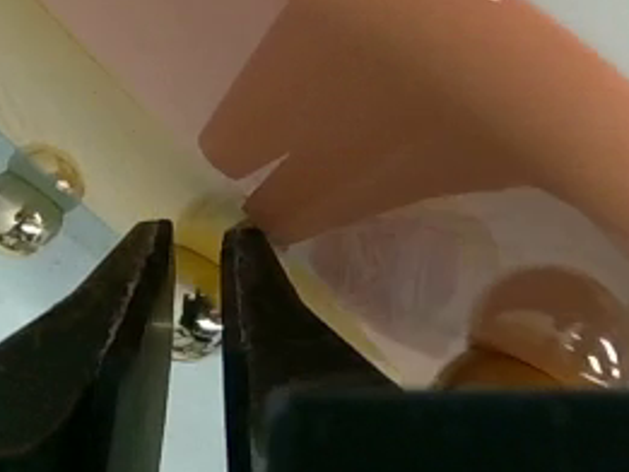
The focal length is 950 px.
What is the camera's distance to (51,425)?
0.230ft

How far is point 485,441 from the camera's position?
1.38 inches

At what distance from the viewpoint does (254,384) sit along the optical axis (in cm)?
8.6

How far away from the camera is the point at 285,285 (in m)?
0.113

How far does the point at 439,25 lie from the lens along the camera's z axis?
8.6cm

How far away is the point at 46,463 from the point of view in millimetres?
61

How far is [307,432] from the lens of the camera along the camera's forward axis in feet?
0.127

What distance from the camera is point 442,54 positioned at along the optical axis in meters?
0.087

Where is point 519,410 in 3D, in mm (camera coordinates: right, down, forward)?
(7, 6, 36)

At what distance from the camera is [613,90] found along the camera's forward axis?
0.087 meters
